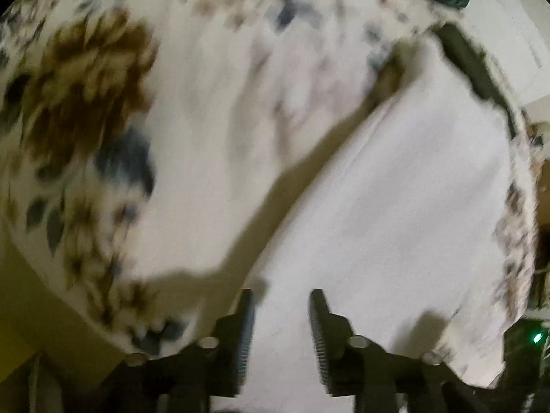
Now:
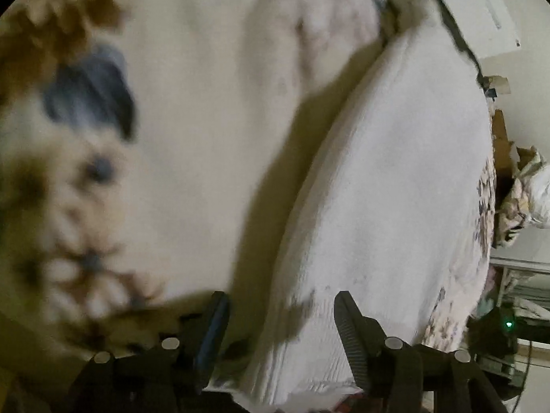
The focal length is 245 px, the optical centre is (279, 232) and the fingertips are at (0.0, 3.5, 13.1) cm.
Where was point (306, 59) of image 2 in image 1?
[284, 137]
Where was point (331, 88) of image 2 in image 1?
[306, 161]
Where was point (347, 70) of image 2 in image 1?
[324, 142]
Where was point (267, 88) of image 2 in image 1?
[246, 165]
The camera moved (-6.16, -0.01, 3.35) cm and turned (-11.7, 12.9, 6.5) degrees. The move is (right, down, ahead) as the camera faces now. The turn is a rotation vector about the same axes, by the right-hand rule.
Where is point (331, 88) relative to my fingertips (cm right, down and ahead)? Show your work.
Same point in image 1: (306, 161)
Lens distortion: too large to triangulate
Estimated depth ≈ 13.5 cm
Right of the camera ≈ 3.3 cm
Down from the camera ≈ -9.2 cm
From the fingertips = (right, down, depth) − fingertips = (3.3, -9.2, 13.5) − (0.0, 3.5, 13.1) = (3.3, -12.7, 0.4) cm
Between the fingers? no
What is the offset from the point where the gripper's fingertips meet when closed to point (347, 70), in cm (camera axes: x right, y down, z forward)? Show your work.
Same point in image 1: (324, 142)
Lens distortion: too large to triangulate
Estimated depth ≈ 13.6 cm
Right of the camera ≈ 4.7 cm
Down from the camera ≈ -11.1 cm
From the fingertips = (right, down, depth) − fingertips = (4.7, -11.1, 13.6) − (0.0, 3.5, 13.1) = (4.7, -14.6, 0.5) cm
Between the fingers? no
